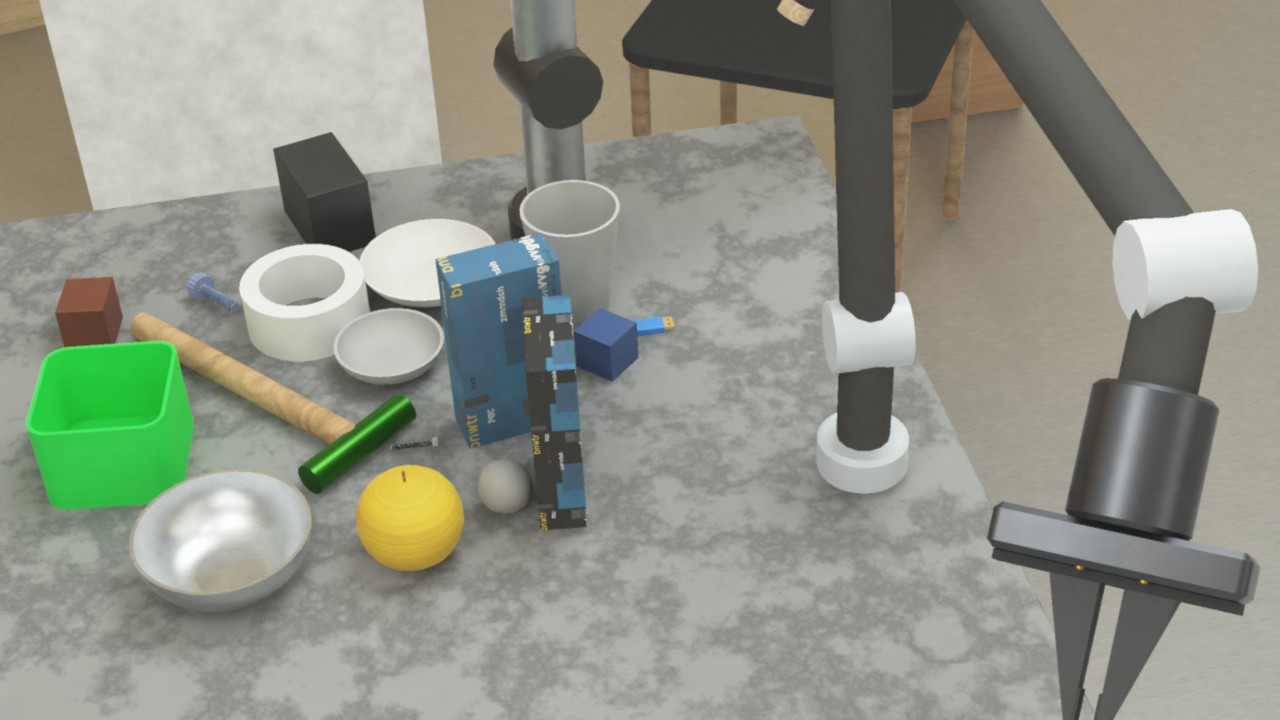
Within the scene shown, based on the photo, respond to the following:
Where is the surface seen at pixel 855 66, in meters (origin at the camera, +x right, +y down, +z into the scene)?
(0.152, -0.207, 1.365)

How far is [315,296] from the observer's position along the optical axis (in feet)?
5.778

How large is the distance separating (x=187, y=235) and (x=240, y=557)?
0.460m

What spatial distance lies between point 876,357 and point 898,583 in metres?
0.170

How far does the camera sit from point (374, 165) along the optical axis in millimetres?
3172

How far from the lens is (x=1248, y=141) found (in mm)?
3291

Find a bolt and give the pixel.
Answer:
[418, 444]

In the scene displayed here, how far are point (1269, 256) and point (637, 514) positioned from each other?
1827 mm

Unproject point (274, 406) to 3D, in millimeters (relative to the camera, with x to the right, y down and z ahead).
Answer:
(-305, 39, 1616)

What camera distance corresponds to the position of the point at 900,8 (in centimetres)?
275.6

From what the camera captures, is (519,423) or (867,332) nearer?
(867,332)

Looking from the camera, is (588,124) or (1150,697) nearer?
(1150,697)

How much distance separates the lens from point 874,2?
4.417ft

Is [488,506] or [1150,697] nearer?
[488,506]

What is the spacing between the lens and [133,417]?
5.363 feet

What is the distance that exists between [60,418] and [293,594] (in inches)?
11.27

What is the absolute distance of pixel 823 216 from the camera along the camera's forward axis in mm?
1833

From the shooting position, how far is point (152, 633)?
4.735 ft
